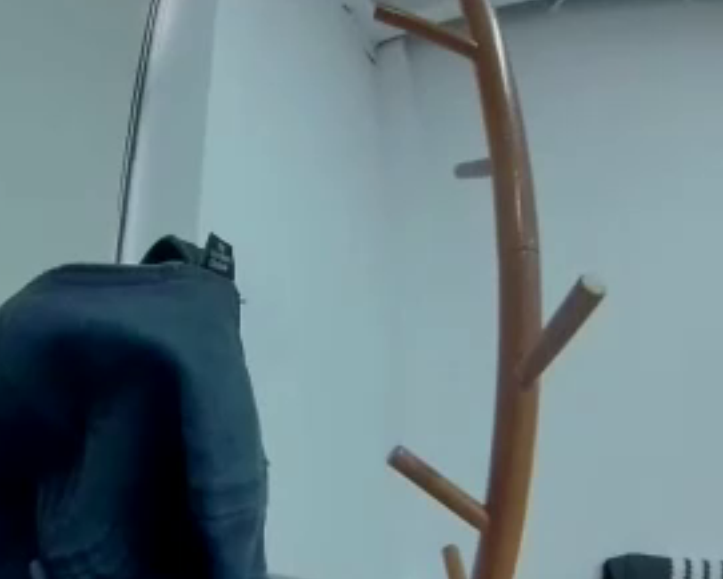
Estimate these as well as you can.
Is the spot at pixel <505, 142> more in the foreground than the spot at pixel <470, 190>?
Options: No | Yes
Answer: Yes
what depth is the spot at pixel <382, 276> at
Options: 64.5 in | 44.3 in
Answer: 64.5 in
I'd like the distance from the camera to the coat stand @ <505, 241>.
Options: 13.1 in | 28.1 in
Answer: 13.1 in
